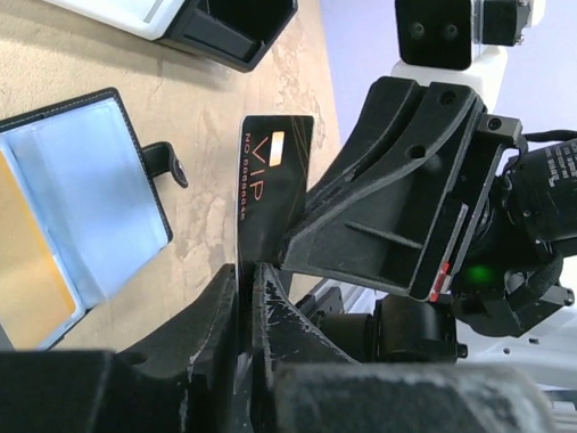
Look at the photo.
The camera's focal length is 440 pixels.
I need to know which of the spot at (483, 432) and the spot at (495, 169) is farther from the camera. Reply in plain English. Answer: The spot at (495, 169) is further away.
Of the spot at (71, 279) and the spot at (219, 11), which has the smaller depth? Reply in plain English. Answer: the spot at (71, 279)
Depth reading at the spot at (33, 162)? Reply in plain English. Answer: That's 19.9 cm.
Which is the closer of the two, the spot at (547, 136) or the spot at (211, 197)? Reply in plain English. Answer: The spot at (547, 136) is closer.
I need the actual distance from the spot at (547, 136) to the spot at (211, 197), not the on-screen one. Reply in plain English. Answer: Around 23.7 cm.
